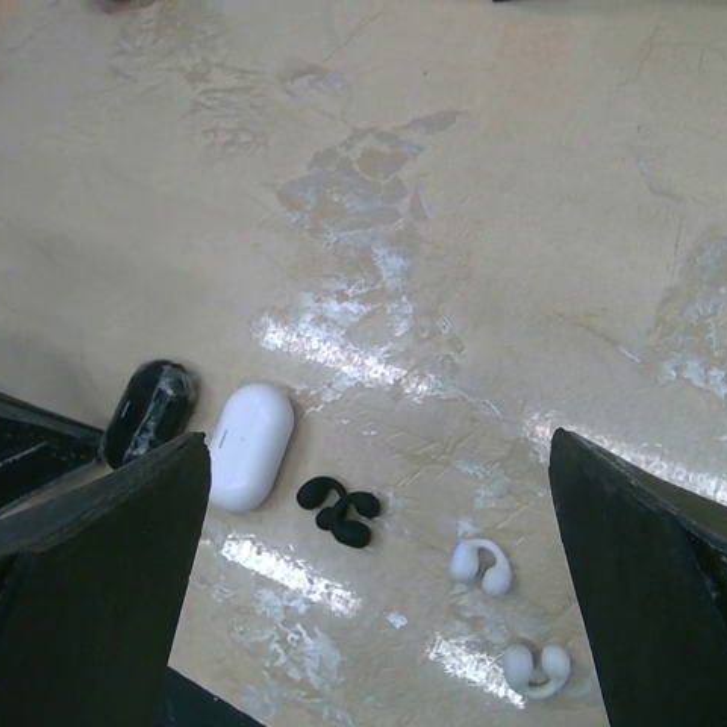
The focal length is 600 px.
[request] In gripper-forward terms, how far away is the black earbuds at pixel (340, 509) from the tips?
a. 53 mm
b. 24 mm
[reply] a
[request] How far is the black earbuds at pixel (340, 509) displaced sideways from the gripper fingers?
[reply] left by 20 mm
